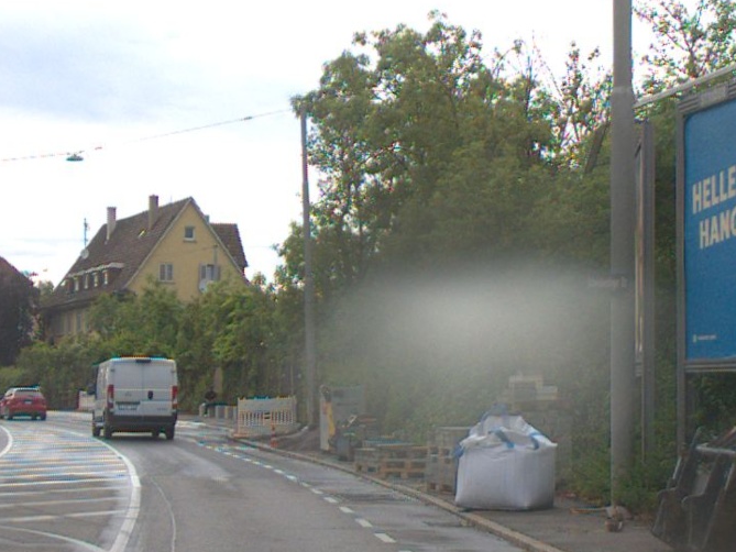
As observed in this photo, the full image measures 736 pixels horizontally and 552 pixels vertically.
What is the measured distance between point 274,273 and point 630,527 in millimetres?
58097

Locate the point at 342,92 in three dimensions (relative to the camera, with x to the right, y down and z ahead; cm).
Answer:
(-89, -610, 6261)

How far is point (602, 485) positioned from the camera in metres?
21.2

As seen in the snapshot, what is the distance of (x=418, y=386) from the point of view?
121 feet

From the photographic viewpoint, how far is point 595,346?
26.1 m

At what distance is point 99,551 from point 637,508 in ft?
21.8

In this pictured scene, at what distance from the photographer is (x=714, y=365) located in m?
18.6

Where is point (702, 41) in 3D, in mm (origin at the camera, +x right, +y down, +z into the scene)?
(4810, -3213, 25835)

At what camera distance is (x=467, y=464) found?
2115 centimetres

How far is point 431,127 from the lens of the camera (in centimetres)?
5617

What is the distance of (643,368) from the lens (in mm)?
21705

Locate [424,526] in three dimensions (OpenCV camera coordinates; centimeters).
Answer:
(62, 264, 1956)

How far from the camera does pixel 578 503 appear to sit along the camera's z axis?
21.9 meters

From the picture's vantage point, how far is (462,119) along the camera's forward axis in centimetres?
5022
